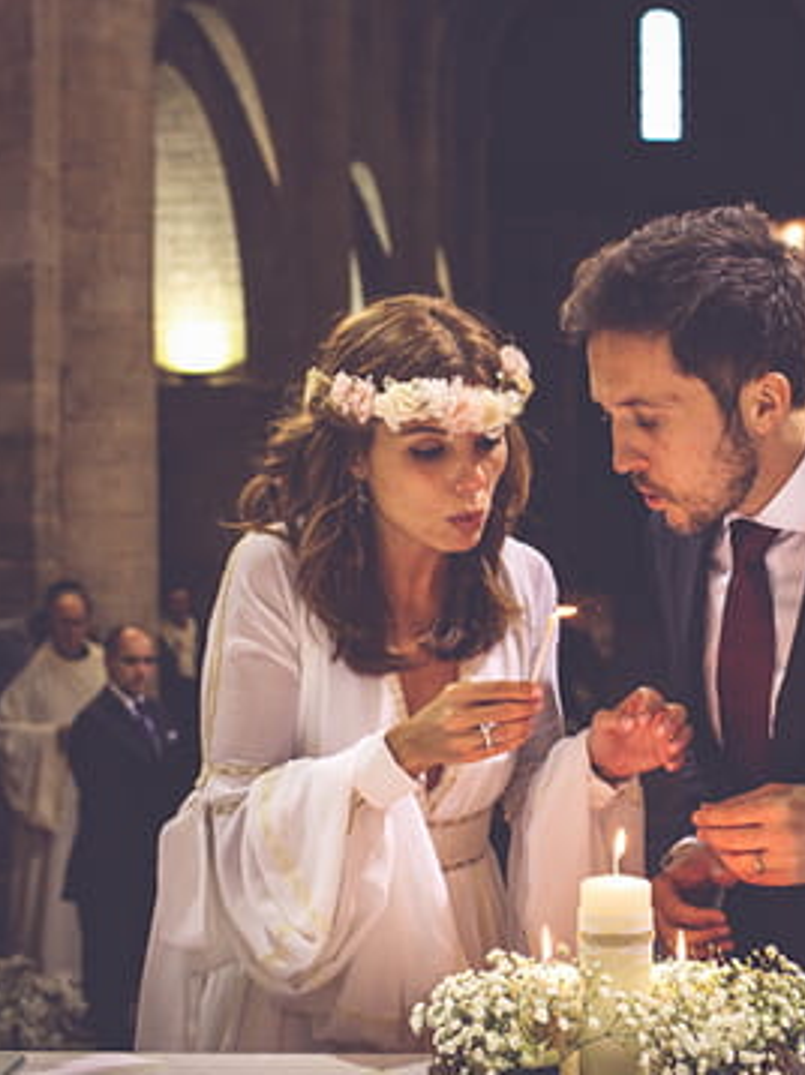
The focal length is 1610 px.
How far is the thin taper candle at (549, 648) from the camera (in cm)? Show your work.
Edges: (569, 603), (526, 681)
Physical span ≈ 14.0 cm
Apparent span = sqrt((569 - 526)^2 + (681 - 603)^2) = 89 px
Depth = focal length * physical span / apparent span = 1610 * 14.0 / 89 = 253.3 cm
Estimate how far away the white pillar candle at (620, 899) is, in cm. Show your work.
Edges: (618, 828), (617, 989)
Physical span ≈ 17.8 cm
Apparent span = sqrt((618 - 617)^2 + (989 - 828)^2) = 161 px
Depth = focal length * physical span / apparent span = 1610 * 17.8 / 161 = 178.0 cm
